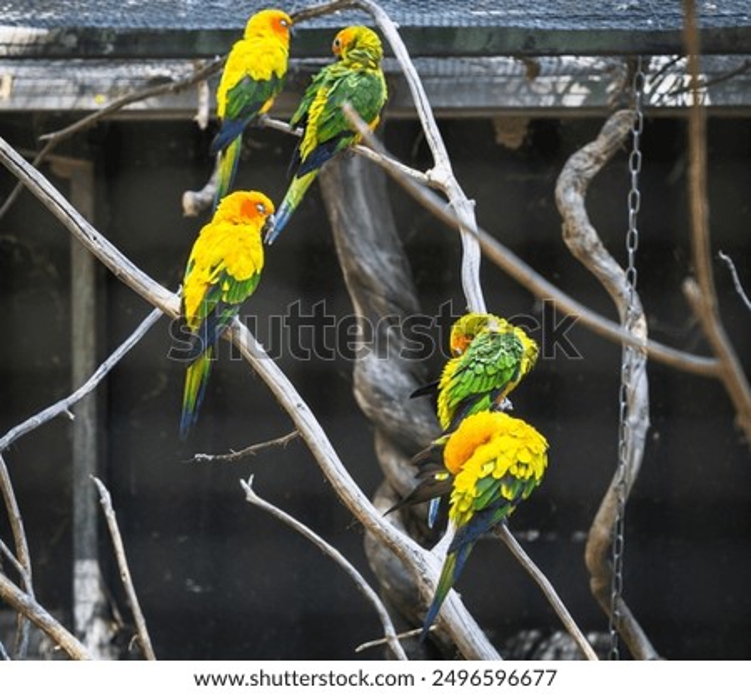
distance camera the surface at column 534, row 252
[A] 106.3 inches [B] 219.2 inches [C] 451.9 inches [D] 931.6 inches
[A] 106.3 inches
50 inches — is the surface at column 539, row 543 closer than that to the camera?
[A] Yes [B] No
[B] No
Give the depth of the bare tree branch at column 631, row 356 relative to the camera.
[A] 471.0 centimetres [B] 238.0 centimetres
[B] 238.0 centimetres
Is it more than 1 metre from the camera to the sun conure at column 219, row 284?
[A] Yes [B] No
[A] Yes
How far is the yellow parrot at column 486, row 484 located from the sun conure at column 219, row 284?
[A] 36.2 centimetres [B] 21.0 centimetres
[A] 36.2 centimetres
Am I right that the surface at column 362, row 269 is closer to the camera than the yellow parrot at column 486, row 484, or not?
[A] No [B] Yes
[A] No
